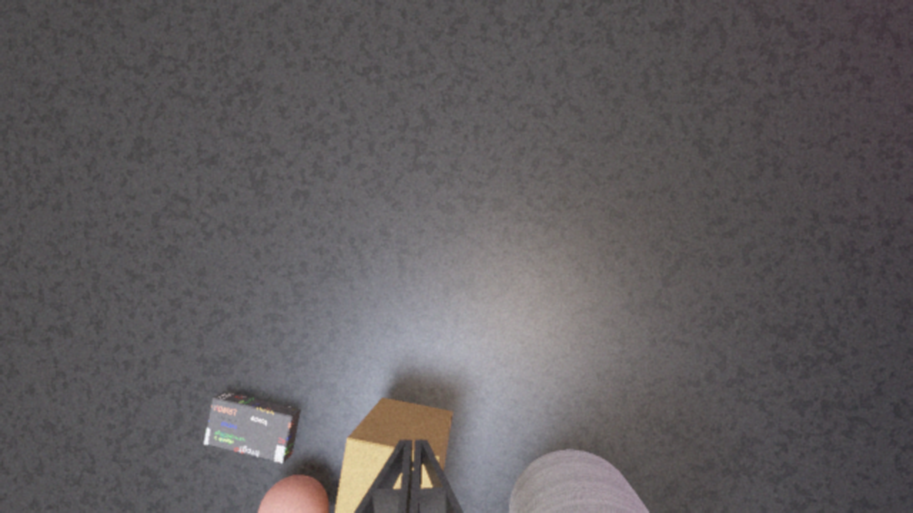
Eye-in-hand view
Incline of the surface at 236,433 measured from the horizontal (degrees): 0
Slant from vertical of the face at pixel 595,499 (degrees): 1
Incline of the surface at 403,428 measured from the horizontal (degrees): 90
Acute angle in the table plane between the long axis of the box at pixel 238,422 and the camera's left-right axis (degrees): 11
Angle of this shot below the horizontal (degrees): 85
